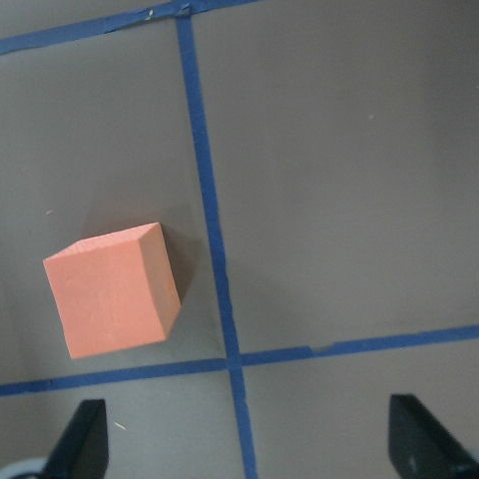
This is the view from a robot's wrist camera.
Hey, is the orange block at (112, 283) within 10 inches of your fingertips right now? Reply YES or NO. YES
